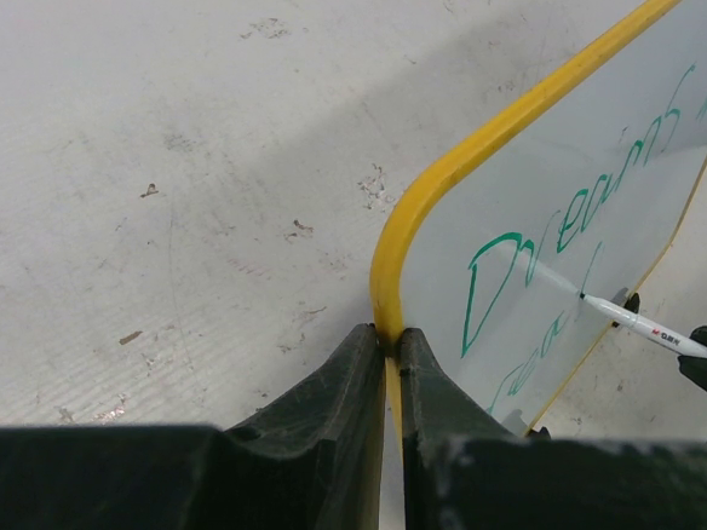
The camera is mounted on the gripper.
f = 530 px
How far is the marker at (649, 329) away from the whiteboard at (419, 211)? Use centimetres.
That's roughly 20.7 centimetres.
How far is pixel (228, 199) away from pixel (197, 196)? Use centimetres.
That's roughly 1.9 centimetres.
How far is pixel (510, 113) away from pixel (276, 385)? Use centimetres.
That's roughly 24.4 centimetres.
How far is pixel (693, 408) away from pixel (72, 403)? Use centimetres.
That's roughly 48.3 centimetres.
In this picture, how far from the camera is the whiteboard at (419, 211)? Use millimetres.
It's roughly 123 millimetres from the lens.
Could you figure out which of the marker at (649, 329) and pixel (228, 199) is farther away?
Pixel (228, 199) is more distant.
